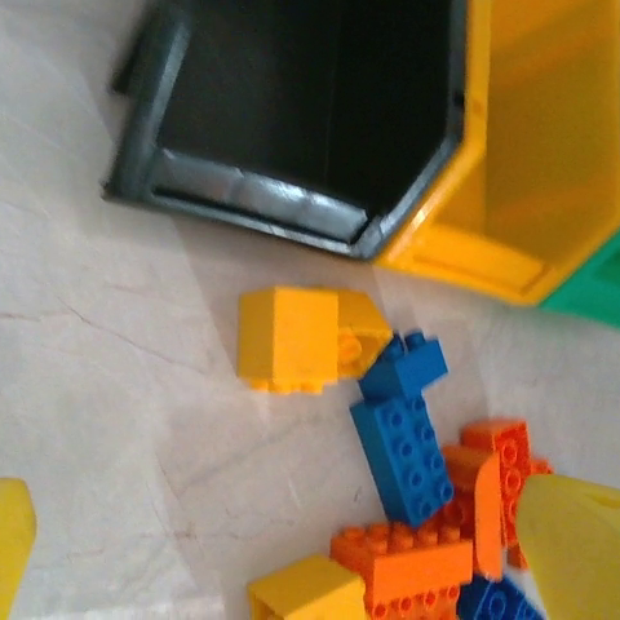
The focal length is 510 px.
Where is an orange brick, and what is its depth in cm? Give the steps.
Position in the image: (474, 509)
Endpoints: (443, 513), (501, 512)
Apparent span = √((501 - 443)² + (513 - 512)²) = 58 px
Real span ≈ 2.9 cm
Distance = focal length · real span / apparent span = 510 · 2.9 / 58 = 25.5 cm
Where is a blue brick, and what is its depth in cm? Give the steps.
Position in the image: (394, 426)
Endpoints: (385, 402), (426, 519)
Apparent span = √((426 - 385)² + (519 - 402)²) = 124 px
Real span ≈ 6.2 cm
Distance = focal length · real span / apparent span = 510 · 6.2 / 124 = 25.5 cm
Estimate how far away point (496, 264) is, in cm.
25.7
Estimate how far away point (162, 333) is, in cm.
21.0
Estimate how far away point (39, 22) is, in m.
0.194
